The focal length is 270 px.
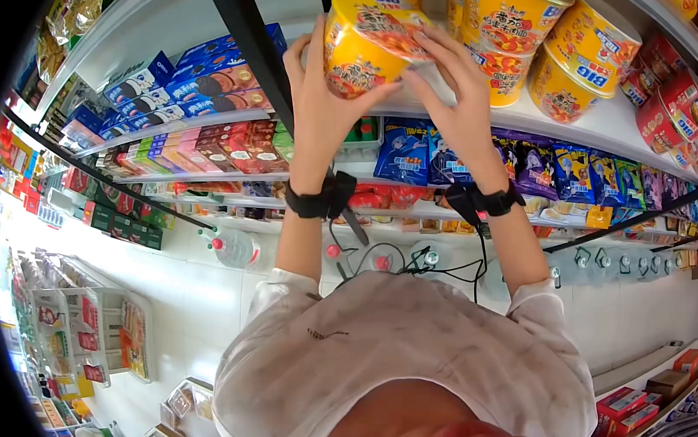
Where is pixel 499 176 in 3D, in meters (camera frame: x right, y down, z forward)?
(0.182, -0.052, 0.286)

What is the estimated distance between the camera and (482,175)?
0.289m

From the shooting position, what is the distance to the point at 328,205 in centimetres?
35.5

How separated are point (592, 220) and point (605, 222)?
0.095m

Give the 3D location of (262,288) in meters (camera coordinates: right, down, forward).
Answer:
(-0.146, 0.114, 0.411)

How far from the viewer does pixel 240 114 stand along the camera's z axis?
1.392 ft

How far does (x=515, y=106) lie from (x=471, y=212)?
201mm

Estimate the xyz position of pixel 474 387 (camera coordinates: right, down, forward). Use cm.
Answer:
(10.7, 15.5, 18.4)

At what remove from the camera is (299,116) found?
0.287 meters

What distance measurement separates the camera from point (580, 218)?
0.763 meters

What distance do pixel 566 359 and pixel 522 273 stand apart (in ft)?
0.541

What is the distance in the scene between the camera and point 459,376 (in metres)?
0.201

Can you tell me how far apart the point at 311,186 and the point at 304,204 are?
2.7cm

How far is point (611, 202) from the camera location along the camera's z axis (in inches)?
18.63

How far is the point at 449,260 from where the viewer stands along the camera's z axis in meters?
1.269

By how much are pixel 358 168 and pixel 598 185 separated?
693mm

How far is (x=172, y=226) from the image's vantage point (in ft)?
6.508
